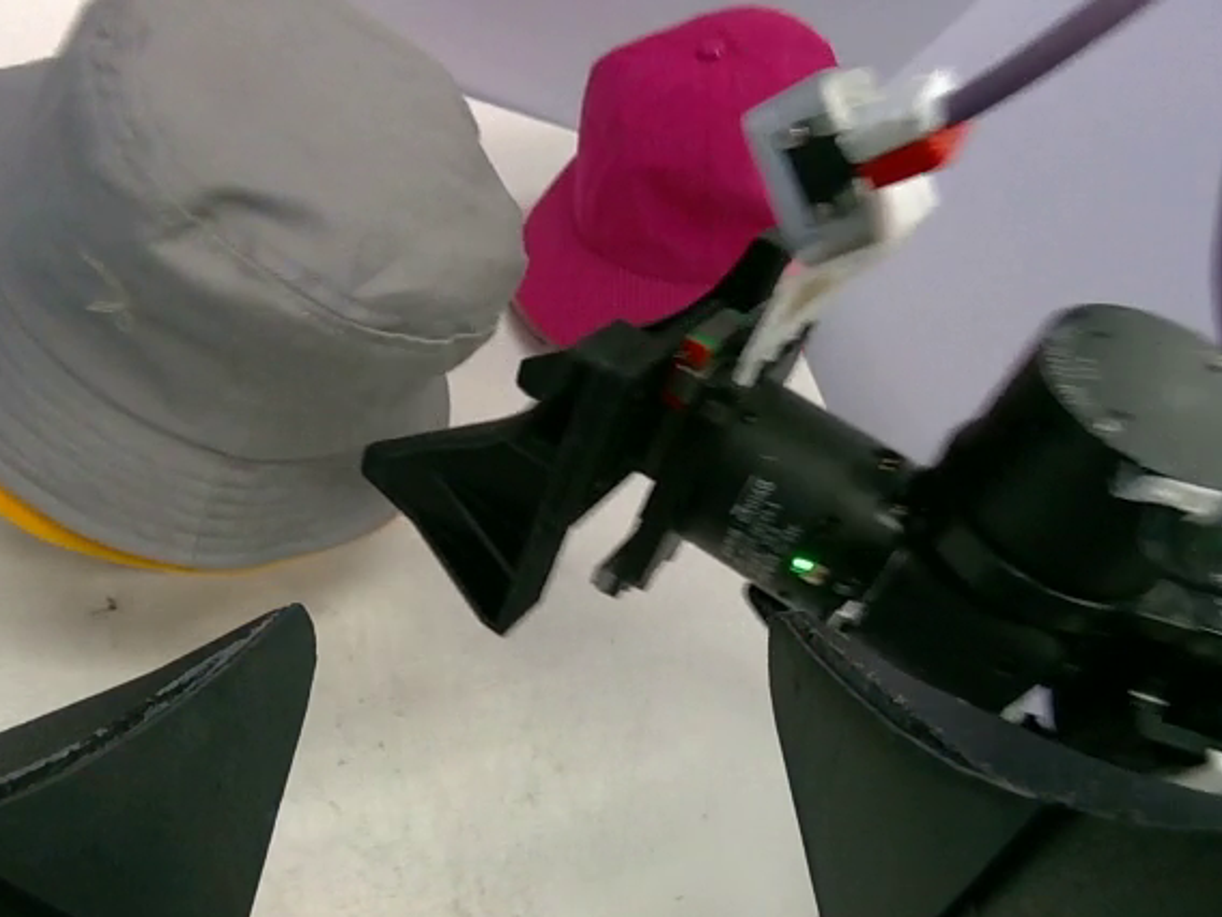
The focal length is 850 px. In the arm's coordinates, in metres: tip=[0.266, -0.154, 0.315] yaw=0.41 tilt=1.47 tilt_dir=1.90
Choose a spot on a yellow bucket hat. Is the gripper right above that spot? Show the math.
Yellow bucket hat: pixel (7, 502)
Going straight down, the gripper lands at: (137, 861)
Error right in the image: about -0.091 m
Error up in the image: about 0.094 m
Image right, in the arm's axes = (cos(yaw), sin(yaw)) = (cos(0.41), sin(0.41)) = (0.917, 0.399)
Image up, in the arm's axes = (-sin(yaw), cos(yaw)) = (-0.399, 0.917)
Move = error right * image right + error up * image up = -0.091 * (0.917, 0.399) + 0.094 * (-0.399, 0.917) = (-0.121, 0.050) m
Target = tip + move = (0.266, -0.154) + (-0.121, 0.050) = (0.145, -0.104) m
Length of the move = sqrt((-0.121)^2 + 0.050^2) = 0.131 m
Lined up (within 0.02 m)? 0.131 >= 0.02, so no
